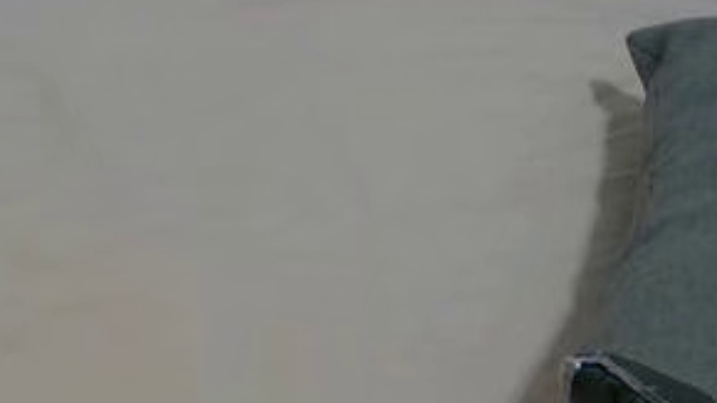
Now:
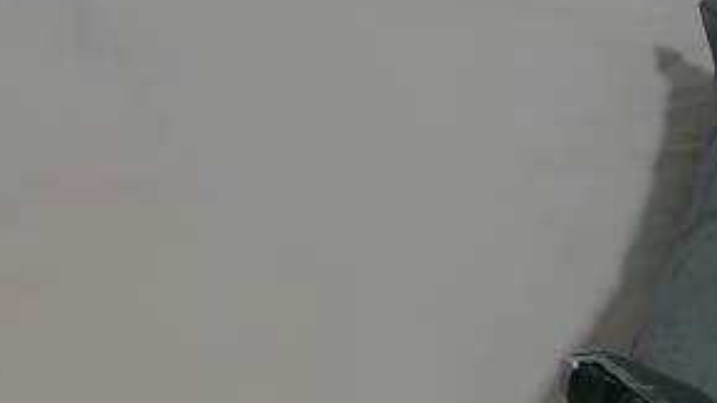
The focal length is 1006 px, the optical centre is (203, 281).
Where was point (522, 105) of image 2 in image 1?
[468, 145]
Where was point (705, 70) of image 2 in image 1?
[638, 99]
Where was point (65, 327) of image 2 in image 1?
[47, 389]
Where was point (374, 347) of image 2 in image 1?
[341, 385]
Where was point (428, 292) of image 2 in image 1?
[390, 329]
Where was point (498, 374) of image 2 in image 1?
[460, 402]
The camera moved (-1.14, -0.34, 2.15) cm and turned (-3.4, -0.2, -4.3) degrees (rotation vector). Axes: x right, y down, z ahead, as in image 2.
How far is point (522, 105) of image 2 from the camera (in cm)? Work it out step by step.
Match in image 1: (468, 145)
Lens distortion: small
With the camera's turn undone = (468, 145) rotated by (3.4, 0.2, 4.3) degrees = (486, 104)
Shift in x = 486 - 522 = -36 px
Pixels from centre = 486 - 203 = 283 px
Depth = (focal length · move right - pixels from centre · move ahead) / shift = (1006 · (-1.14) - 283 · 2.15) / (-36) = (-1146.84 - 608.45) / (-36) = -1755.29 / (-36) = 48.8 cm
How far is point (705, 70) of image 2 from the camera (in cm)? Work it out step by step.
Match in image 1: (638, 99)
Lens distortion: small
With the camera's turn undone = (638, 99) rotated by (3.4, 0.2, 4.3) degrees = (662, 70)
Shift in x = 662 - 705 = -43 px
Pixels from centre = 662 - 203 = 459 px
Depth = (focal length · move right - pixels from centre · move ahead) / shift = (1006 · (-1.14) - 459 · 2.15) / (-43) = (-1146.84 - 986.85) / (-43) = -2133.69 / (-43) = 49.6 cm
